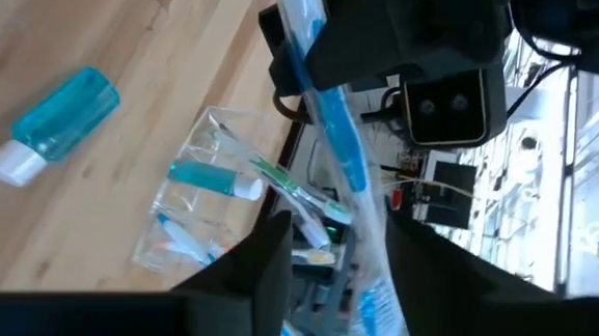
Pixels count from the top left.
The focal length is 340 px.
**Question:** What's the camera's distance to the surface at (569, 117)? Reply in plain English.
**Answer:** The camera is 371.2 centimeters from the surface at (569, 117).

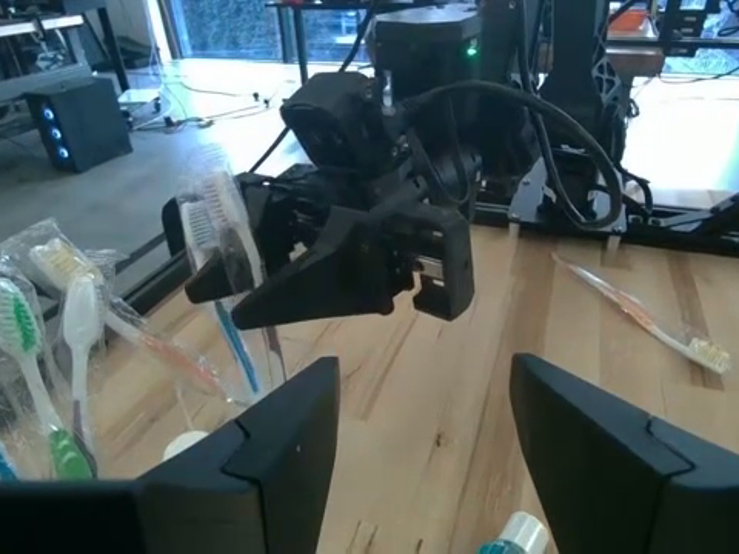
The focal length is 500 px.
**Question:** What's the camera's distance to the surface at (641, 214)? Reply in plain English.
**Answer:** The camera is 54.7 centimeters from the surface at (641, 214).

